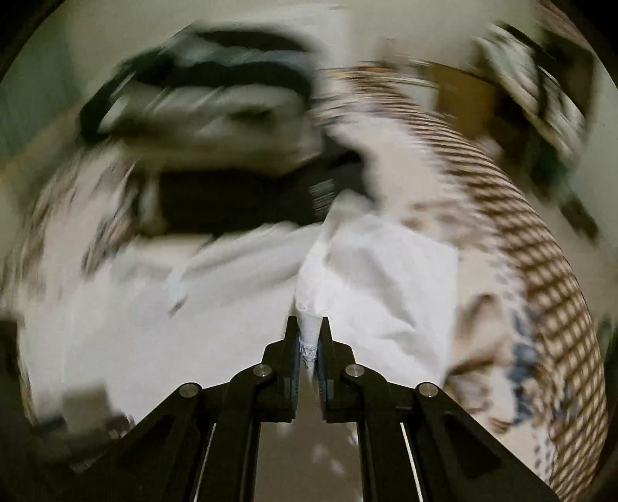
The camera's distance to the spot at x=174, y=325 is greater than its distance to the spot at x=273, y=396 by 0.120 m.
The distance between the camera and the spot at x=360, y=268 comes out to 0.160 m.
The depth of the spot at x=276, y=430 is 0.135 m.
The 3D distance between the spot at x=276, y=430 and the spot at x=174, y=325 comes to 0.125 m.
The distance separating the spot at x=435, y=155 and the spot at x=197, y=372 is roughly 0.439 m.
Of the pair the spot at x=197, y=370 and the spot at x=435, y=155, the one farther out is the spot at x=435, y=155.
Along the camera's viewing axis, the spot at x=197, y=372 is 0.160 m out.
